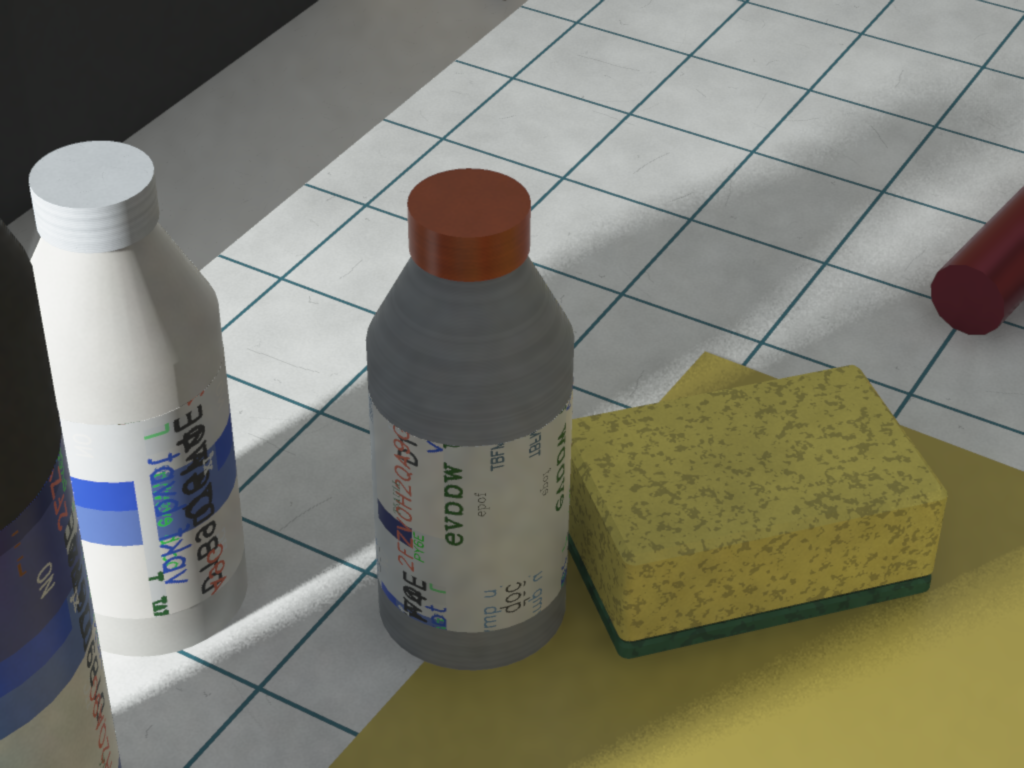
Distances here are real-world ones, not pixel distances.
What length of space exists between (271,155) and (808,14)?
161.1 cm

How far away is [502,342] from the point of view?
0.492 metres

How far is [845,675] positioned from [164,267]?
8.47 inches

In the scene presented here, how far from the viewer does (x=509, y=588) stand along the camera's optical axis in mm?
536

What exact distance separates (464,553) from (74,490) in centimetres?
10.2

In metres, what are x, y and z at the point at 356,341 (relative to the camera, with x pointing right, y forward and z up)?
(-0.052, 0.669, 0.014)

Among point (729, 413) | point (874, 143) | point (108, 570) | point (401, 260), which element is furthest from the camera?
point (874, 143)

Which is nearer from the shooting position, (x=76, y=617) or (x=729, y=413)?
(x=76, y=617)

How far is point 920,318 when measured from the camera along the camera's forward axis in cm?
68.0

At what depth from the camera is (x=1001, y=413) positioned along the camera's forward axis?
25.27 inches

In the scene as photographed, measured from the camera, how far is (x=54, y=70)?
2.257 meters

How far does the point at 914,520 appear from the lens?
21.89 inches

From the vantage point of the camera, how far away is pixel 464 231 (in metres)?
0.478

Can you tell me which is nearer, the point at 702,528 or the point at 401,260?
the point at 702,528

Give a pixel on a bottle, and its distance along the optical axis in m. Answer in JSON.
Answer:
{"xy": [138, 402], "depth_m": 0.502}

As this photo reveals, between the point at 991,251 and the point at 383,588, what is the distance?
0.801 ft

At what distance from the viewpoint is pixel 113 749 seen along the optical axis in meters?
0.453

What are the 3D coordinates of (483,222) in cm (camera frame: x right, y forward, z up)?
(-0.7, 48.1, 3.9)
